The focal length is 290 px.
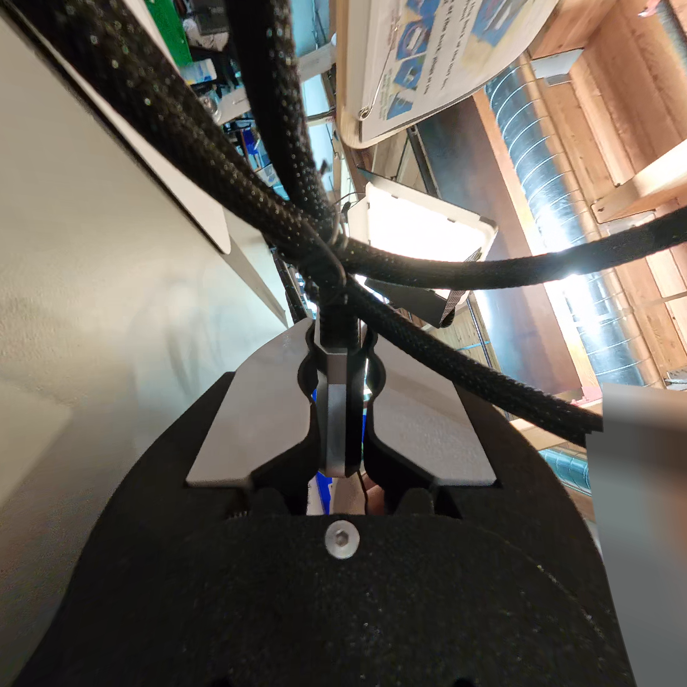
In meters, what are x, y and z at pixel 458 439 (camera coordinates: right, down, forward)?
(0.029, 0.024, 0.072)

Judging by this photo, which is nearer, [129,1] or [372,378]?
[372,378]

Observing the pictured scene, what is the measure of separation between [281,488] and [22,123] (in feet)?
0.416

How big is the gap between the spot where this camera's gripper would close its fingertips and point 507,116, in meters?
2.366

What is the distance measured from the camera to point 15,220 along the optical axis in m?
0.074

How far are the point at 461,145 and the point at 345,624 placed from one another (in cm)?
315.4

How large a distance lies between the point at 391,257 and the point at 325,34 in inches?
266.21

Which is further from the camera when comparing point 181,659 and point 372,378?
point 372,378

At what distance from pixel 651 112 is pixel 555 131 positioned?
0.670m

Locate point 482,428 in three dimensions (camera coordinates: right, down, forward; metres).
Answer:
(0.036, 0.022, 0.075)

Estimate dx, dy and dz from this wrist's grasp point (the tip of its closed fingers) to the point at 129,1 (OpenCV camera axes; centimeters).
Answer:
(-12.3, -18.9, 2.3)

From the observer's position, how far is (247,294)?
0.308m

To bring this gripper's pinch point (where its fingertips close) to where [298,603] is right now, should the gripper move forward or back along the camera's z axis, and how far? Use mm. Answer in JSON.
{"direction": "back", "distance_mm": 101}

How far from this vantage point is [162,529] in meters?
0.055

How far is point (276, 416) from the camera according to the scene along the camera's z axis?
7.8 centimetres

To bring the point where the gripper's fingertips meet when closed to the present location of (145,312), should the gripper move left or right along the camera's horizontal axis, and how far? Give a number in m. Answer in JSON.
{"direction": "left", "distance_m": 0.081}

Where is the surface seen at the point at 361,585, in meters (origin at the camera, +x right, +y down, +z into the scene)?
(0.003, 0.037, 0.044)

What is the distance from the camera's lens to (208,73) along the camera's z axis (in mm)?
1689

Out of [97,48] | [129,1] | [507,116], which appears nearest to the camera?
[97,48]

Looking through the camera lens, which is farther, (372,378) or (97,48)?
(372,378)

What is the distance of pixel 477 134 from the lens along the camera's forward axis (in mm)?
2441

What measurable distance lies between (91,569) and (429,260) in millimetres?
95

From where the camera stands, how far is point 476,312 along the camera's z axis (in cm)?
386.3

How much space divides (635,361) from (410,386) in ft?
6.711

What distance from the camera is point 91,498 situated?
0.075m

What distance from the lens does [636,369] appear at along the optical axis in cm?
148.4

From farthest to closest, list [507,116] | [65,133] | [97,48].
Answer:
[507,116]
[65,133]
[97,48]
